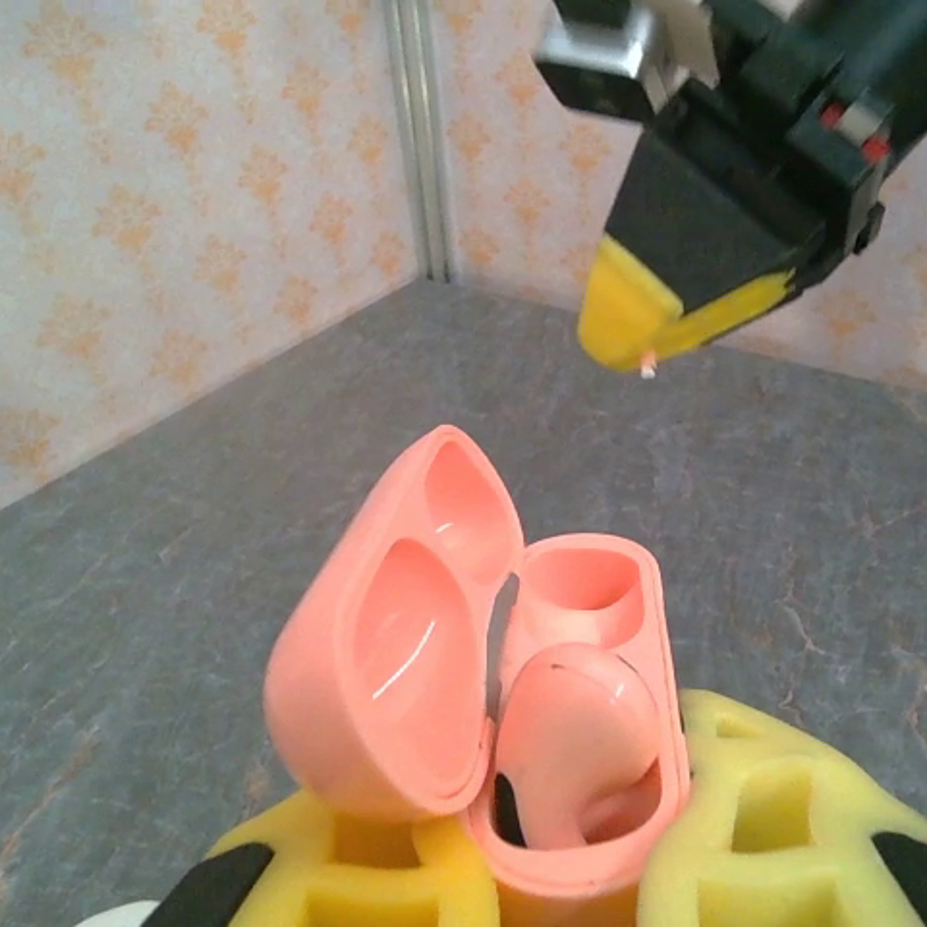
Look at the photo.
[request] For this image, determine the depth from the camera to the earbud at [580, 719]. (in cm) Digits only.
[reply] 6.5
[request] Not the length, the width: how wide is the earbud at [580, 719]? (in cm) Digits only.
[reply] 1.6
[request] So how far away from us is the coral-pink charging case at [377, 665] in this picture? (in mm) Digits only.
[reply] 66
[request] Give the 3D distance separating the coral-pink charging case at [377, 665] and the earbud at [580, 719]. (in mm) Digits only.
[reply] 18
